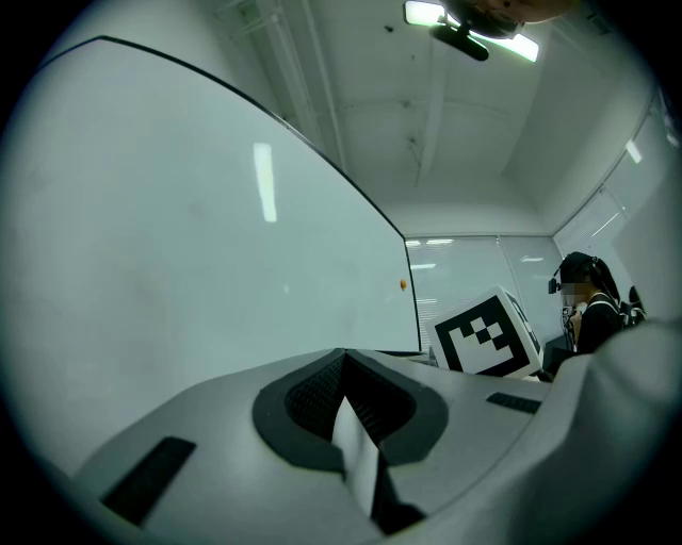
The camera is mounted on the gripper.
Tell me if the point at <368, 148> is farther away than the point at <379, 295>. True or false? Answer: True
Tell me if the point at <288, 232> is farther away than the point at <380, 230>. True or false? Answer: False
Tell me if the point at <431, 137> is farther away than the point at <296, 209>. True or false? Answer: True
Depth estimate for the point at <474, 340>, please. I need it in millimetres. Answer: Around 90 mm
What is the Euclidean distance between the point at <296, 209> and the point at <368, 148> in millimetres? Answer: Around 2387 mm
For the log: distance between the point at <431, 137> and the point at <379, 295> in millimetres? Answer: Around 2406 mm
